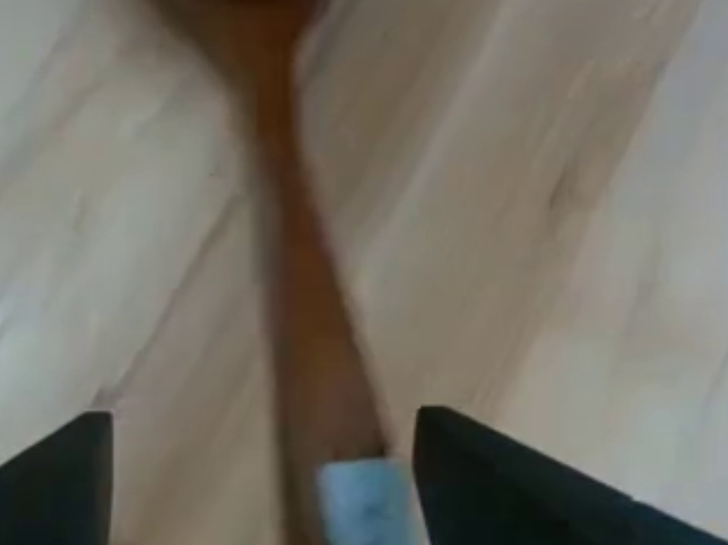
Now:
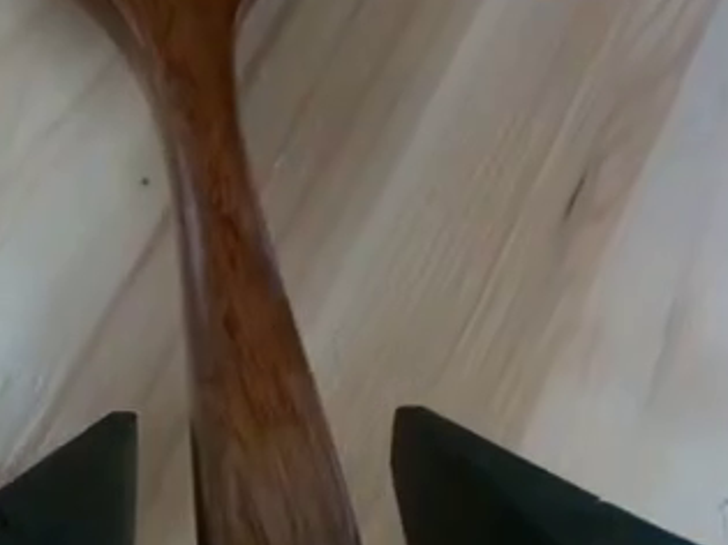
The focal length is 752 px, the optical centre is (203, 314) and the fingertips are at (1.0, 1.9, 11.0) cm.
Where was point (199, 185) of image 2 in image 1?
[269, 185]
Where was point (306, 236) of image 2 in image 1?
[347, 216]
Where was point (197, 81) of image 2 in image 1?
[264, 102]
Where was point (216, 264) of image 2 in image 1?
[281, 248]
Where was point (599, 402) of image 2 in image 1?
[582, 349]
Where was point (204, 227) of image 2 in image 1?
[273, 219]
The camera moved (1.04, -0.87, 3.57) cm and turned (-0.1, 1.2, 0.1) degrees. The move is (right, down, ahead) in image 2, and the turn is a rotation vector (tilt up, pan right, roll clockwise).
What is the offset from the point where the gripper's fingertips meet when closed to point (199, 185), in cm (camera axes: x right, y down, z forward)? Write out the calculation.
Match in image 1: (269, 185)
Lens distortion: small
Without the rotation = (269, 185) rotated by (0.1, -1.2, -0.1) degrees = (253, 184)
Disparity in x = 253 - 199 = 54 px
Pixels from centre = 253 - 203 = 50 px
Depth = (focal length × move right - pixels from centre × move ahead) / disparity = (752 × 1.04 - 50 × 3.57) / 54 = (782.08 - 178.5) / 54 = 603.58 / 54 = 11.2 cm
Right of the camera = (x - centre x) × depth / focal length = (199 - 203) × 11.2 / 752 = -0.1 cm
Down from the camera = (y - centre y) × depth / focal length = (185 - 314) × 11.2 / 752 = -1.9 cm
From the fingertips = (right, down, depth) - fingertips = (-0.1, -1.9, 11.2) - (1.0, 1.9, 11.0) = (-1.1, -3.8, 0.2) cm
Is that point where the fingertips would close? no
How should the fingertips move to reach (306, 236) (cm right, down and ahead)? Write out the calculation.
Match in image 1: (347, 216)
Lens distortion: small
Without the rotation = (347, 216) rotated by (0.1, -1.2, -0.1) degrees = (331, 215)
Disparity in x = 331 - 306 = 25 px
Pixels from centre = 331 - 203 = 128 px
Depth = (focal length × move right - pixels from centre × move ahead) / disparity = (752 × 1.04 - 128 × 3.57) / 25 = (782.08 - 456.96) / 25 = 325.12 / 25 = 13.0 cm
Right of the camera = (x - centre x) × depth / focal length = (306 - 203) × 13.0 / 752 = 1.8 cm
Down from the camera = (y - centre y) × depth / focal length = (236 - 314) × 13.0 / 752 = -1.3 cm
From the fingertips = (right, down, depth) - fingertips = (1.8, -1.3, 13.0) - (1.0, 1.9, 11.0) = (0.8, -3.2, 2.0) cm
Is that point where the fingertips would close? no
